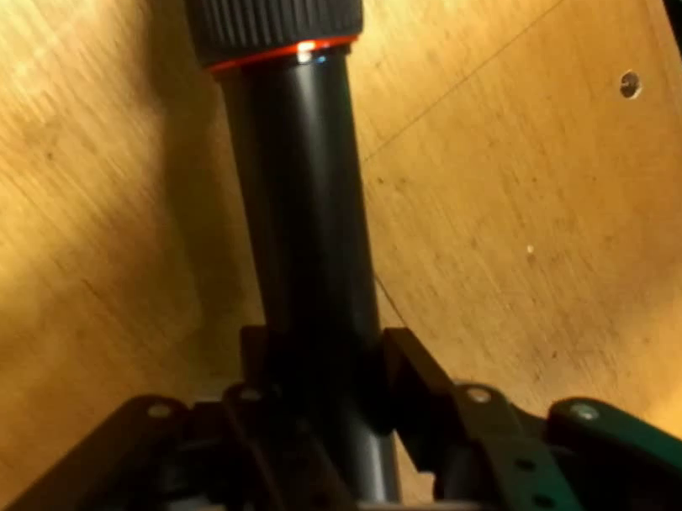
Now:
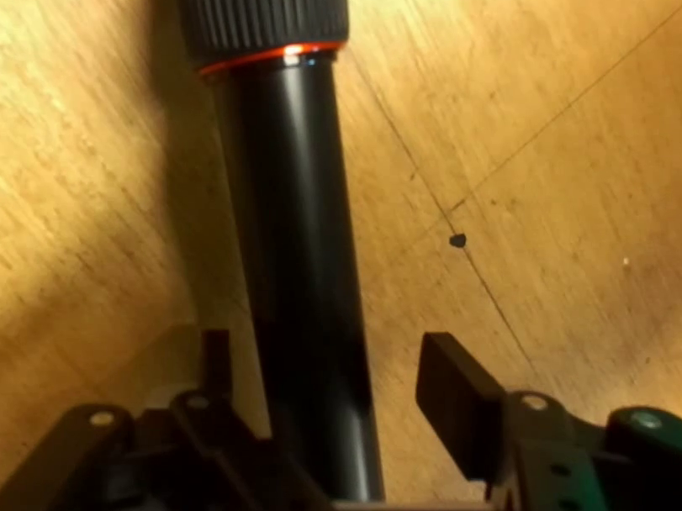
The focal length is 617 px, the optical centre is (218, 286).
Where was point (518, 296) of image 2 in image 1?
[410, 283]
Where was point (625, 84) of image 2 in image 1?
[527, 58]
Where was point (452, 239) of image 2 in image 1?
hidden
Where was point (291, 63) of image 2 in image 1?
moved
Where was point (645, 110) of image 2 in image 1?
[550, 87]
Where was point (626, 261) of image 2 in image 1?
[529, 249]
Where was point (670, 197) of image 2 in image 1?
[578, 181]
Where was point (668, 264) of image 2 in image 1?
[576, 253]
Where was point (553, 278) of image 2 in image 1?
[449, 265]
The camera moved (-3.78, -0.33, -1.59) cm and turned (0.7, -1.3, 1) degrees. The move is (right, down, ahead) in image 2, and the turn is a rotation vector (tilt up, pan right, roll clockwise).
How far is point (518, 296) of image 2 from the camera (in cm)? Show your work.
Match in image 1: (410, 283)
Lens distortion: small
Without the rotation = (410, 283) rotated by (-0.7, 1.3, -1) degrees = (425, 287)
Shift in x = 425 - 518 = -93 px
Pixels from centre = 425 - 218 = 207 px
Depth = (focal length * move right - pixels from centre * move ahead) / shift = (617 * (-3.78) - 207 * (-1.59)) / (-93) = (-2332.26 - (-329.13)) / (-93) = -2003.13 / (-93) = 21.5 cm
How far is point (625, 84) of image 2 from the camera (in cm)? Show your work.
Match in image 1: (527, 58)
Lens distortion: small
Without the rotation = (527, 58) rotated by (-0.7, 1.3, -1) degrees = (539, 58)
Shift in x = 539 - 625 = -86 px
Pixels from centre = 539 - 218 = 321 px
Depth = (focal length * move right - pixels from centre * move ahead) / shift = (617 * (-3.78) - 321 * (-1.59)) / (-86) = (-2332.26 - (-510.39)) / (-86) = -1821.87 / (-86) = 21.2 cm
